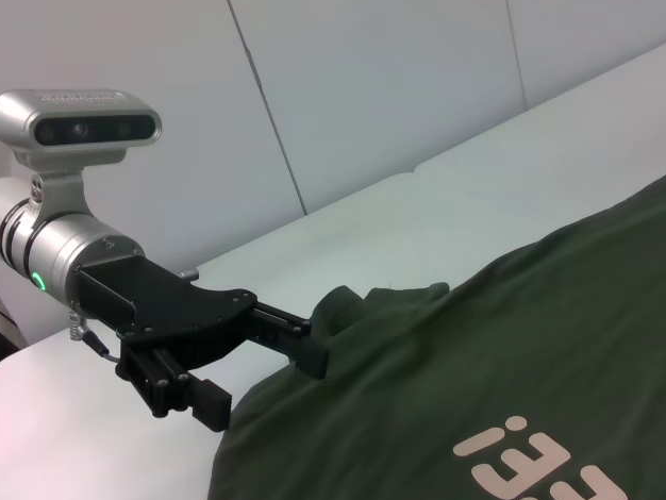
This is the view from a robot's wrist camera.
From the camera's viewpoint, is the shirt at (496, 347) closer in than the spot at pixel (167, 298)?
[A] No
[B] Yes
[A] No
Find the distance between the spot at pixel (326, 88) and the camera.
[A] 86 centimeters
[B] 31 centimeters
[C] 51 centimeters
[A] 86 centimeters
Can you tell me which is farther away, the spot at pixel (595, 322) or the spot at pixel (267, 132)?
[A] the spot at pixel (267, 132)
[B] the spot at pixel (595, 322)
[A] the spot at pixel (267, 132)
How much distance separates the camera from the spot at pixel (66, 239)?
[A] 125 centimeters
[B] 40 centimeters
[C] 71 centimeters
[B] 40 centimeters
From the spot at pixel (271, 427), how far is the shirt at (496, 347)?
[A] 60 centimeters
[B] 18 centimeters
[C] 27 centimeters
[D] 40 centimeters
[B] 18 centimeters
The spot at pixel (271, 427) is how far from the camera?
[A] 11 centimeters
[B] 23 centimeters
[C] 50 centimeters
[C] 50 centimeters
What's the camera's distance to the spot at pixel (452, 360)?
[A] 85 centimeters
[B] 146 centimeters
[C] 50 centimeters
[C] 50 centimeters
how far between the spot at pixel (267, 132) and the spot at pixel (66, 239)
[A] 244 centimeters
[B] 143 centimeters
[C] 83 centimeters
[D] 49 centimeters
[D] 49 centimeters
